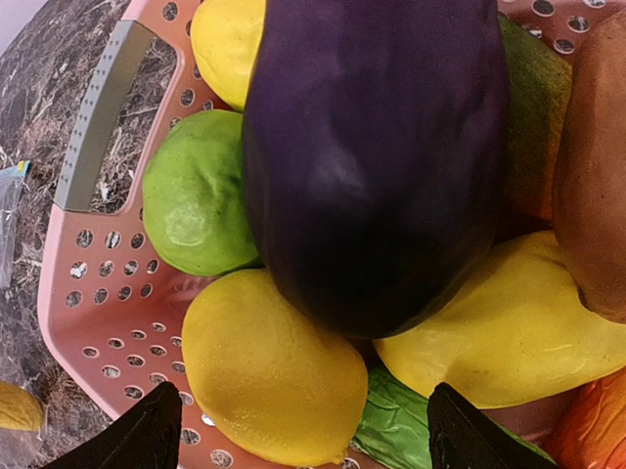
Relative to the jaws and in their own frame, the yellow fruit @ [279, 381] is 8 mm to the left, 4 mm up and 6 mm forward.
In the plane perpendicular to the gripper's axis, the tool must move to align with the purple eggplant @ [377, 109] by 13 mm to the right and 83 mm up.
